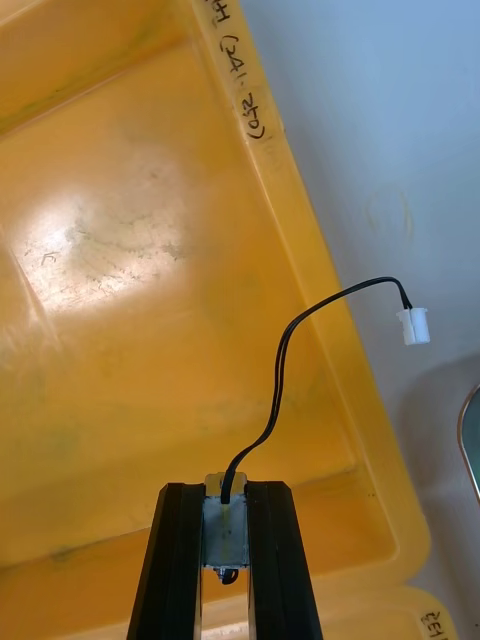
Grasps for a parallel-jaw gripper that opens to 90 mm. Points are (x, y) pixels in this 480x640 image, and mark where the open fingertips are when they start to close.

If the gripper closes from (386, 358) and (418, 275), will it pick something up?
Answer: No

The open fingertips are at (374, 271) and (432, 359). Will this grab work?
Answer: Yes

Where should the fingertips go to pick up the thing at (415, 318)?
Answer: [[389, 263], [420, 367]]

